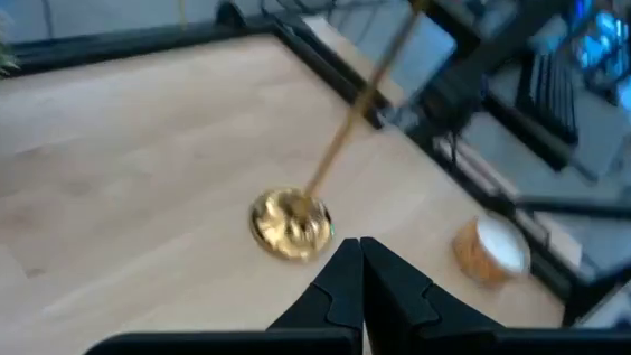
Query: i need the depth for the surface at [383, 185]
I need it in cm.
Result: 35.7 centimetres
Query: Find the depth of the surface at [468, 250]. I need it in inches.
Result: 12.4 inches
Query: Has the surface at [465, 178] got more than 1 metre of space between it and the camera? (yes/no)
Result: No
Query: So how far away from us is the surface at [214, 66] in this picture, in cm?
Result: 60.7 centimetres
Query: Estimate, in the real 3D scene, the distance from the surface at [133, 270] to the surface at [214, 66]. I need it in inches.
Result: 18.1 inches
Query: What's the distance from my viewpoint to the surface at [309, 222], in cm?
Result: 27.7 centimetres
